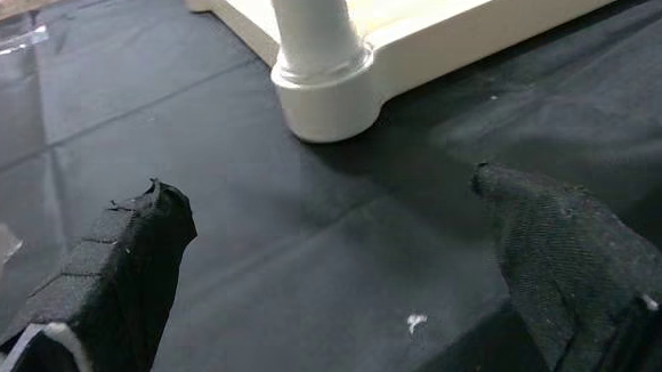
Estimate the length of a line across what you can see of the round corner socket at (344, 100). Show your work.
Physical size ≈ 4.9 cm
Endpoints: (280, 105), (380, 98)
Apparent size = √((380 - 280)² + (105 - 98)²) = 100 px
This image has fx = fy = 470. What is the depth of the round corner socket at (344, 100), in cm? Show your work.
Depth = focal length × physical size / apparent size = 470 × 4.9 / 100 = 23.0 cm
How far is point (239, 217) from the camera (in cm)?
20.8
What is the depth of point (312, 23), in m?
0.206
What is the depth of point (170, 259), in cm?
9.1
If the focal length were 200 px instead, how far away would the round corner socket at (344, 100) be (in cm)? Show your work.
Depth = focal length × physical size / apparent size = 200 × 4.9 / 100 = 9.8 cm
